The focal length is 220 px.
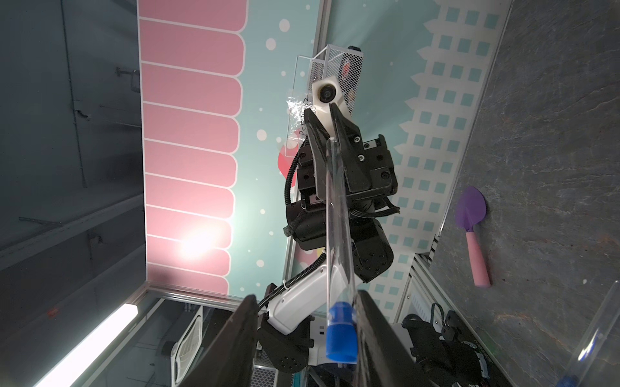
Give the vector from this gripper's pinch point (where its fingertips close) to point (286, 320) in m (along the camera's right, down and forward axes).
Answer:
(-0.032, 0.154, 0.262)

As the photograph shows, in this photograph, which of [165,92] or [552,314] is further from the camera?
[165,92]

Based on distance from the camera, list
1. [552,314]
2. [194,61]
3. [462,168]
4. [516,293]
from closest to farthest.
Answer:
[552,314] < [516,293] < [462,168] < [194,61]

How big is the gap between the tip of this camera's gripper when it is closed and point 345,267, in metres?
0.030

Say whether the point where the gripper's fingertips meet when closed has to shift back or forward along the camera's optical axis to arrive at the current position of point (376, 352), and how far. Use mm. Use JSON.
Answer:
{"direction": "back", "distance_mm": 22}

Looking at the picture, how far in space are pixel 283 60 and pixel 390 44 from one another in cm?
29.3

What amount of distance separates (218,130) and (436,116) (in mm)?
643

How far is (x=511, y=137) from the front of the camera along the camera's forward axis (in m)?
0.435

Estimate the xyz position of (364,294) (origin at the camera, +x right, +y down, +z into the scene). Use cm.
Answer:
(2.5, 4.3, 9.3)

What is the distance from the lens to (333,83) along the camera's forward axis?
246 mm

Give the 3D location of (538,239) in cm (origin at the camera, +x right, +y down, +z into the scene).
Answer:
(38.5, 8.1, 35.7)

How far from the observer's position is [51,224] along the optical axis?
1.747 meters

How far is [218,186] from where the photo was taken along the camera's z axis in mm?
706

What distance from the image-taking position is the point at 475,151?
524mm

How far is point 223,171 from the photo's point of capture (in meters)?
0.692

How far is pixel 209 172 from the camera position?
0.696 metres

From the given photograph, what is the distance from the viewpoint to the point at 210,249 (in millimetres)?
763

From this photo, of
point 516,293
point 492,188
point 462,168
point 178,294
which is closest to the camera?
point 516,293

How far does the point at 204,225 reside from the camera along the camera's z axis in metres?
0.742

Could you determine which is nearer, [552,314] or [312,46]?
[552,314]

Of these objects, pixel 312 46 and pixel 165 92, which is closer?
pixel 312 46

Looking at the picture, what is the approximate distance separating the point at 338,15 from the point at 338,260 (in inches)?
25.62

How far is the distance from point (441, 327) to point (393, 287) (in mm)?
220

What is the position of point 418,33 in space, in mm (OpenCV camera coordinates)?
(302, -380, 572)

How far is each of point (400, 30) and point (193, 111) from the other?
61.8cm

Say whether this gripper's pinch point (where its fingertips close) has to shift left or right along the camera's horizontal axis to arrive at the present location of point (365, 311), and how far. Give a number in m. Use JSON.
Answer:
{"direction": "right", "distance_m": 0.023}

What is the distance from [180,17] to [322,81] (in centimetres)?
59.2
